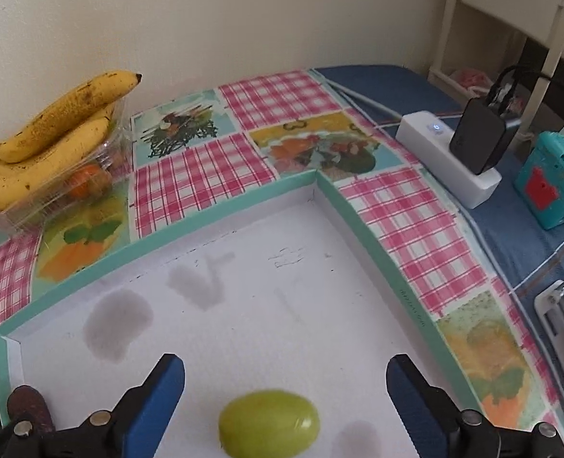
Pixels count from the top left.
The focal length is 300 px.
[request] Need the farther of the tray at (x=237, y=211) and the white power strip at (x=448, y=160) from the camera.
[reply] white power strip
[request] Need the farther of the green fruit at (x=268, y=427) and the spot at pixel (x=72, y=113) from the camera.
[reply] spot at pixel (x=72, y=113)
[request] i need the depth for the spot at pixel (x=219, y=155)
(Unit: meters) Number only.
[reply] 0.277
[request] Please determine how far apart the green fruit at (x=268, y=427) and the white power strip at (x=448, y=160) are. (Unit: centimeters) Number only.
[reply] 25.9
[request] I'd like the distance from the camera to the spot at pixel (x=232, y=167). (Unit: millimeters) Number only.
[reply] 259
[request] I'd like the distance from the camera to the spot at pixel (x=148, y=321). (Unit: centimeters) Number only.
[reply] 17.5
